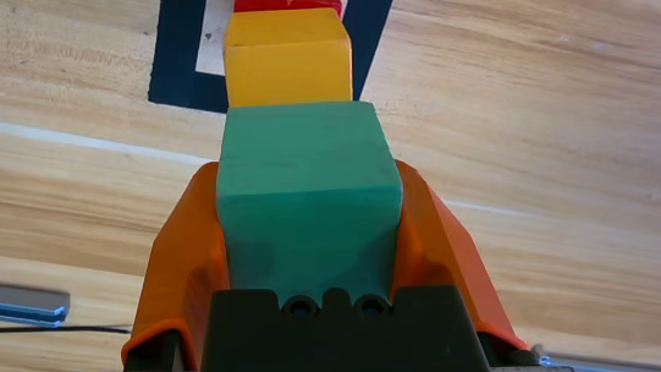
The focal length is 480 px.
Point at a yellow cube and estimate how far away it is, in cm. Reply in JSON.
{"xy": [284, 55], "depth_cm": 14.4}
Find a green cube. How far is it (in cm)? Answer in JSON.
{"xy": [308, 178], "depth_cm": 10.9}
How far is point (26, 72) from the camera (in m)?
0.23
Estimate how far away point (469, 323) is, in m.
0.07
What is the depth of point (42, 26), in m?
0.22
